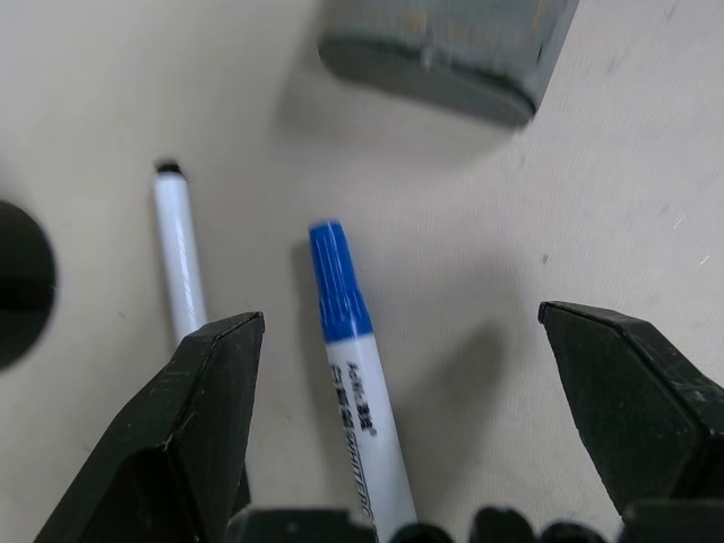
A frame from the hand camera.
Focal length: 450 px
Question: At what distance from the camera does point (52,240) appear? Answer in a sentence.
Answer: It's about 0.155 m away.

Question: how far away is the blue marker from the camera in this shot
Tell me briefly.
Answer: About 0.121 m.

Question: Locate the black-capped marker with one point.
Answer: (181,248)

